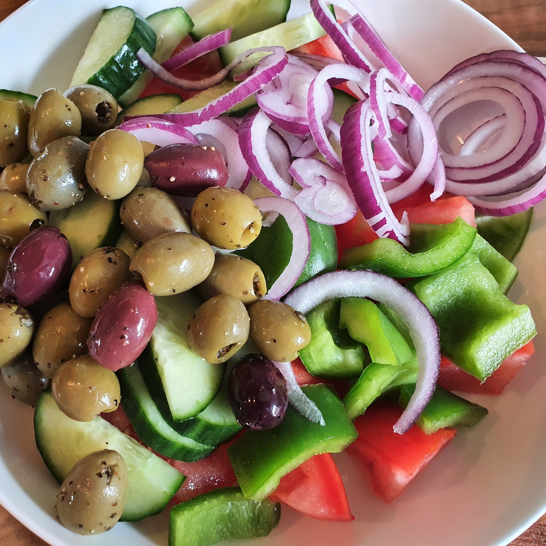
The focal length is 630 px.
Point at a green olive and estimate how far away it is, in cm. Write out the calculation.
Location: (173, 263)
Edge pixels: (131, 270), (214, 255)
Size in pixels = √((214 − 131)² + (270 − 255)²) = 84 px
Real size ≈ 2.4 cm
Depth = focal length × real size ÷ size in pixels = 630 × 2.4 ÷ 84 = 18.0 cm
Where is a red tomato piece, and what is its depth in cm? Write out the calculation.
Location: (393, 449)
Edge pixels: (359, 436), (429, 461)
Size in pixels = √((429 − 359)² + (461 − 436)²) = 74 px
Real size ≈ 2.4 cm
Depth = focal length × real size ÷ size in pixels = 630 × 2.4 ÷ 74 = 20.4 cm
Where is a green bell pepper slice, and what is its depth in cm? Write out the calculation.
Location: (418, 252)
Edge pixels: (338, 266), (473, 238)
Size in pixels = √((473 − 338)² + (266 − 238)²) = 138 px
Real size ≈ 4.5 cm
Depth = focal length × real size ÷ size in pixels = 630 × 4.5 ÷ 138 = 20.5 cm
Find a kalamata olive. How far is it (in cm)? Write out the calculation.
Location: (123, 327)
Edge pixels: (103, 366), (143, 287)
Size in pixels = √((143 − 103)² + (366 − 287)²) = 89 px
Real size ≈ 2.4 cm
Depth = focal length × real size ÷ size in pixels = 630 × 2.4 ÷ 89 = 17.0 cm
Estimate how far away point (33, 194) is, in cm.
19.1
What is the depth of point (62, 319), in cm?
18.5
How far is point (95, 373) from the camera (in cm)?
17.5
